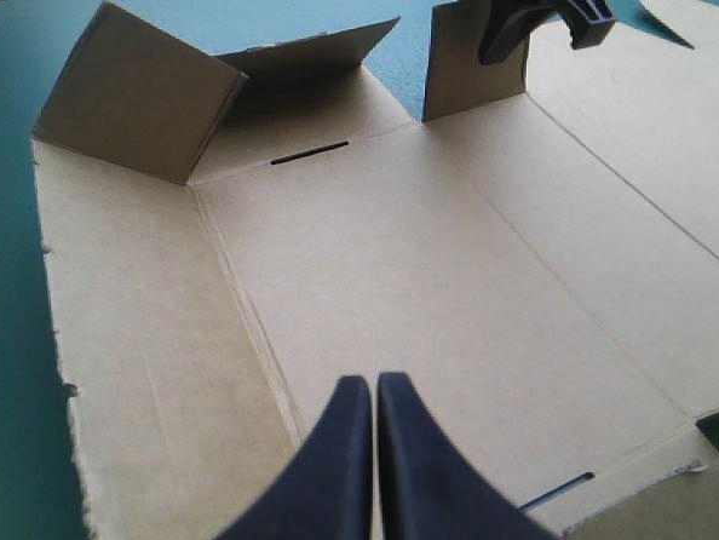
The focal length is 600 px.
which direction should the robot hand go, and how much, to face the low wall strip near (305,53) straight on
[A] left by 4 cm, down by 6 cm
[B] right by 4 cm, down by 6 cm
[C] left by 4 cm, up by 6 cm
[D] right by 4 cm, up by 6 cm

C

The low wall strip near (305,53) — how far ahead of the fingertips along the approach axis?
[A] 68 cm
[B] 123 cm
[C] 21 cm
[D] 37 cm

D

